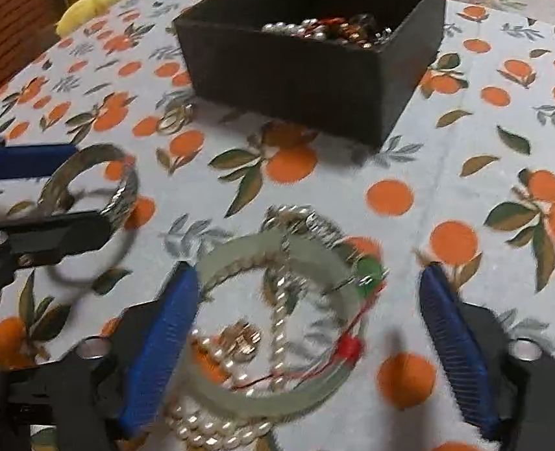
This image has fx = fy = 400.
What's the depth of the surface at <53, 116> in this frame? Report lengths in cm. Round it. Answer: 27 centimeters
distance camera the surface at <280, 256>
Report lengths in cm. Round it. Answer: 16 centimeters
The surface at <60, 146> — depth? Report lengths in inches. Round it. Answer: 7 inches
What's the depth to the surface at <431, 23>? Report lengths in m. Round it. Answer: 0.20 meters
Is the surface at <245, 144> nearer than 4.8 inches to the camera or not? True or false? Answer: false
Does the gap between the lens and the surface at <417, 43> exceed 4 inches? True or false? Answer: true
